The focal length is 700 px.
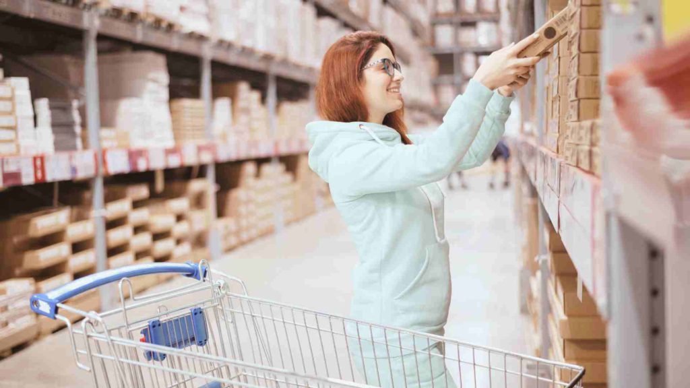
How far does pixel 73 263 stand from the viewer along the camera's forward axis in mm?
3920

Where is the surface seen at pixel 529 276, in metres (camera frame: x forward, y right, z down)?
(3.92, 1.04, 0.47)

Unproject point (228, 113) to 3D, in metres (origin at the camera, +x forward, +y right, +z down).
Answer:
(6.31, -1.06, -0.73)

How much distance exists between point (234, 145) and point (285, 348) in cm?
335

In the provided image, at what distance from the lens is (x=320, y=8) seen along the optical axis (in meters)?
9.20

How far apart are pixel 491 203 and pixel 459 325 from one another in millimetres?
6562

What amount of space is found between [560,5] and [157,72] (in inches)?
138

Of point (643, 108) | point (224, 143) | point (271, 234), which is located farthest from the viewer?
point (271, 234)

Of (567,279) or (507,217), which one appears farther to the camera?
(507,217)

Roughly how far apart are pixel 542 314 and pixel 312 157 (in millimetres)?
1168

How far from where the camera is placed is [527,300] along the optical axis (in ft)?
13.0

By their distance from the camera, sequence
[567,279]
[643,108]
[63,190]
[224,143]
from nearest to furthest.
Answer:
[643,108] < [567,279] < [63,190] < [224,143]

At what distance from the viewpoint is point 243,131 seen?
667cm

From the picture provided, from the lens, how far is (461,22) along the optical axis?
17891 millimetres

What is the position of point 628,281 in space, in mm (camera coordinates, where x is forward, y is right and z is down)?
(701, 286, 89)

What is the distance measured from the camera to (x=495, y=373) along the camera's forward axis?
116 inches

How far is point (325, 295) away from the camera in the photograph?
4441mm

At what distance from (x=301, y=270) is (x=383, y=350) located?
3.61 m

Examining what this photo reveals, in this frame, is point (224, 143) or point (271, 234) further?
point (271, 234)

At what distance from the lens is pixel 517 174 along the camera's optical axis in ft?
22.4

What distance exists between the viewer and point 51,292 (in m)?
1.54

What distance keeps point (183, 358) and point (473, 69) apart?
1488 cm

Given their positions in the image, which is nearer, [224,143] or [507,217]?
[224,143]
